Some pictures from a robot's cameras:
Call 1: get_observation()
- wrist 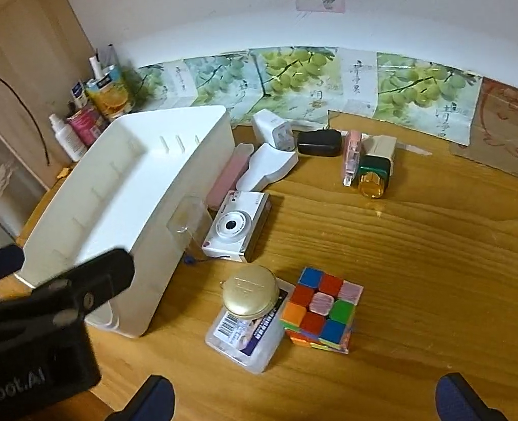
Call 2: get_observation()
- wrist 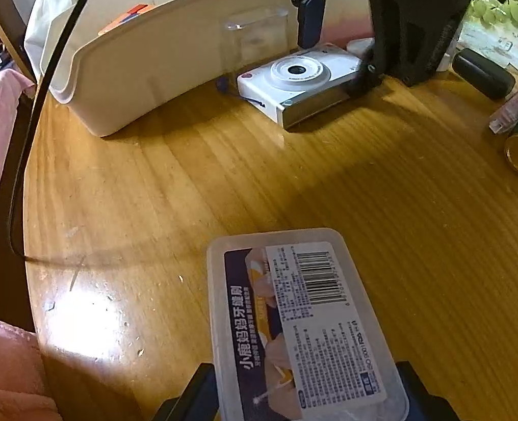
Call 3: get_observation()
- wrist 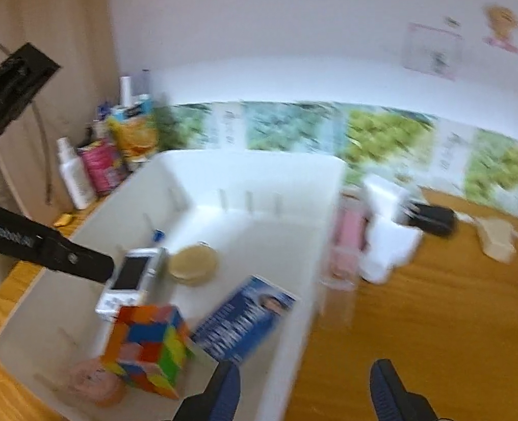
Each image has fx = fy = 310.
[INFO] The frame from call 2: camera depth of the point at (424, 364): 4.8in
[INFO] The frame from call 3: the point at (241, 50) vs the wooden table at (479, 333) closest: The wooden table at (479, 333)
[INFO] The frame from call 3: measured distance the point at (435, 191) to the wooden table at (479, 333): 9.6in
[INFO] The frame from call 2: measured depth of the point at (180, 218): 7.2in
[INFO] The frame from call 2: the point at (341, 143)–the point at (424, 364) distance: 5.6in
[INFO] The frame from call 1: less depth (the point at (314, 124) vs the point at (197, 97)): The point at (314, 124)
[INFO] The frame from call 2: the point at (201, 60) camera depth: 8.9in
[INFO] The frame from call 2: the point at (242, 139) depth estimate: 8.2in
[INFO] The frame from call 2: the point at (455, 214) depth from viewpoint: 6.4in
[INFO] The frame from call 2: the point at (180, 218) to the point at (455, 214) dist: 6.4in
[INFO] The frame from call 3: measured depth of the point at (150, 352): 7.6in
